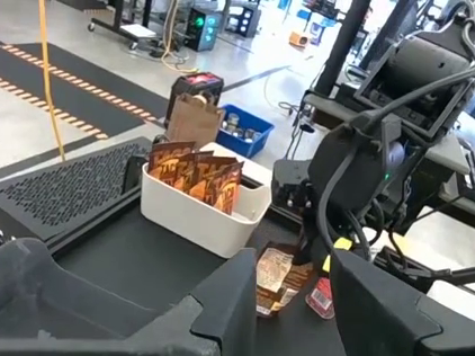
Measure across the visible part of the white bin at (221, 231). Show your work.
True size ~ 18.6 cm
Edges: (141, 202), (257, 224)
Size in the image = sqrt((257 - 141)**2 + (224 - 202)**2) = 118 px
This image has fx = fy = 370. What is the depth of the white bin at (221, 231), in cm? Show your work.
Distance from the camera = focal length * true size / size in the image = 370 * 18.6 / 118 = 58.3 cm
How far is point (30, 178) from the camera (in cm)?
98.3
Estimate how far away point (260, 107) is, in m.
3.850
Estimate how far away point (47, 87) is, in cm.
114.8
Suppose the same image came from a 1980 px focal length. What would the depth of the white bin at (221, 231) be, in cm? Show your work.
Distance from the camera = focal length * true size / size in the image = 1980 * 18.6 / 118 = 312.1 cm
